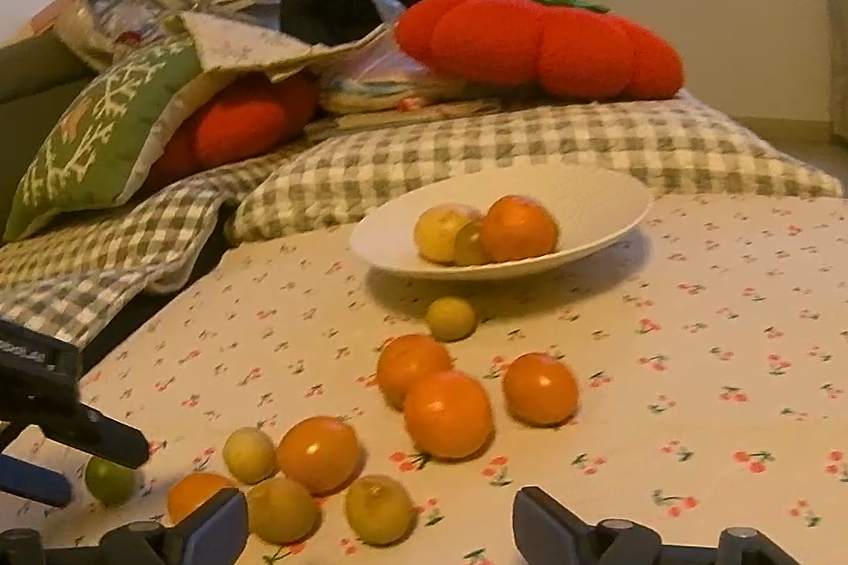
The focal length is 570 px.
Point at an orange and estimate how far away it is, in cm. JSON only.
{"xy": [448, 417], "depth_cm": 23.1}
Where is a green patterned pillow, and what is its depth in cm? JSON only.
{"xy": [98, 153], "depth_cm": 58.5}
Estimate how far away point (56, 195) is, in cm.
62.9
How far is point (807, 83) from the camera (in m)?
1.642
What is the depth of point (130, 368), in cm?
40.9
